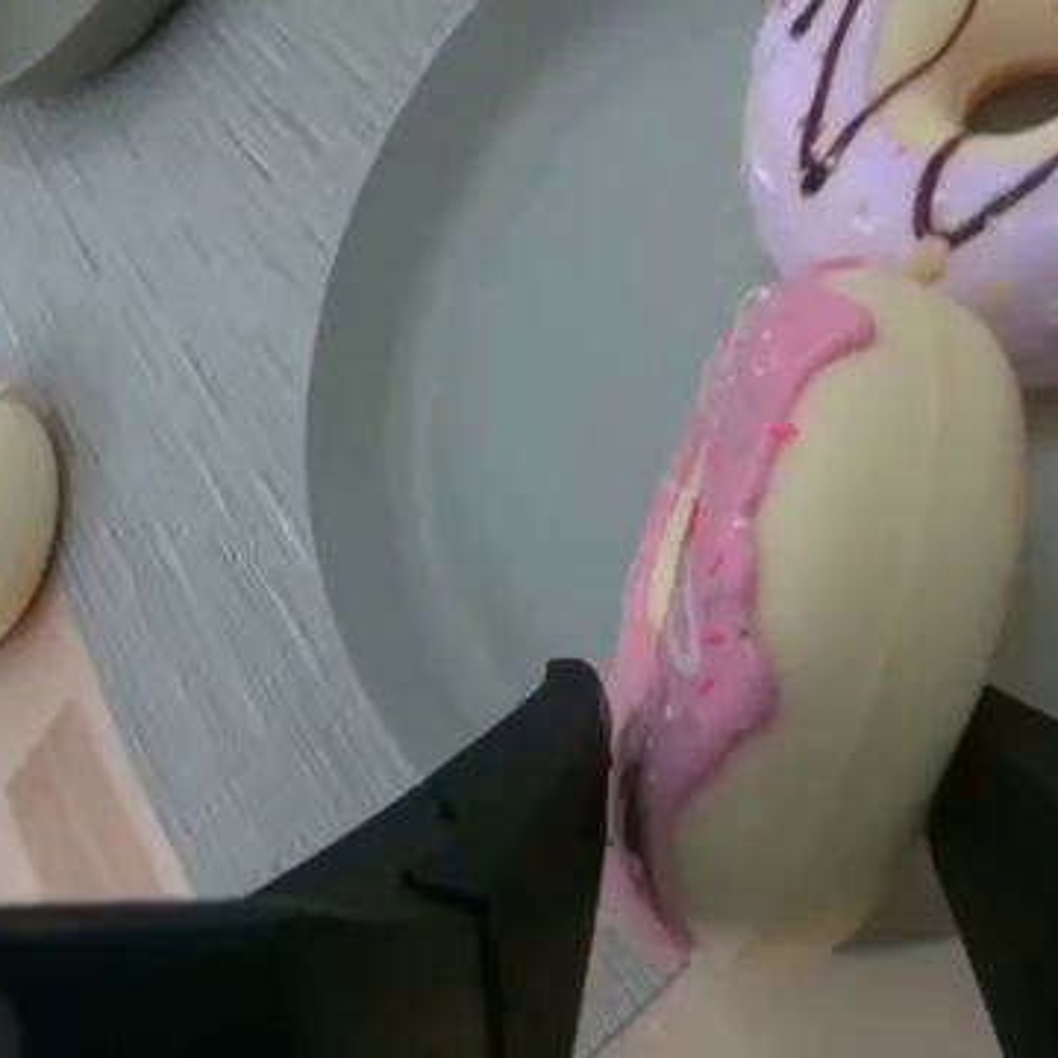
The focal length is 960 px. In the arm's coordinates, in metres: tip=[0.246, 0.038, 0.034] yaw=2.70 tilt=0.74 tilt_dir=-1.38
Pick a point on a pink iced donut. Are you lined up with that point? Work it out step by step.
Pink iced donut: at (830, 636)
Going straight down, the gripper lands at: (762, 697)
Gap right in the image ≈ 0.018 m
Gap up in the image ≈ 0.004 m
Image right, in the arm's axes = (cos(yaw), sin(yaw)) = (cos(2.70), sin(2.70)) = (-0.904, 0.427)
Image up, in the arm's axes = (-sin(yaw), cos(yaw)) = (-0.427, -0.904)
Move = gap right × image right + gap up × image up = 0.018 × (-0.904, 0.427) + 0.004 × (-0.427, -0.904) = (-0.018, 0.004) m
Goal = tip + move = (0.246, 0.038) + (-0.018, 0.004) = (0.228, 0.042) m
Length of the move = √((-0.018)² + 0.004²) = 0.018 m
Lined up (within 0.02 m)? 0.018 < 0.02, so yes
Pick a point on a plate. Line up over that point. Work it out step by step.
Plate: at (462, 383)
Going straight down, the gripper lands at: (762, 697)
Gap right in the image ≈ -0.084 m
Gap up in the image ≈ 0.069 m
Image right, in the arm's axes = (cos(yaw), sin(yaw)) = (cos(2.70), sin(2.70)) = (-0.904, 0.427)
Image up, in the arm's axes = (-sin(yaw), cos(yaw)) = (-0.427, -0.904)
Move = gap right × image right + gap up × image up = -0.084 × (-0.904, 0.427) + 0.069 × (-0.427, -0.904) = (0.046, -0.098) m
Goal = tip + move = (0.246, 0.038) + (0.046, -0.098) = (0.292, -0.060) m
Length of the move = √(0.046² + (-0.098)²) = 0.108 m
Lined up already (within 0.02 m)? 0.108 ≥ 0.02, so no
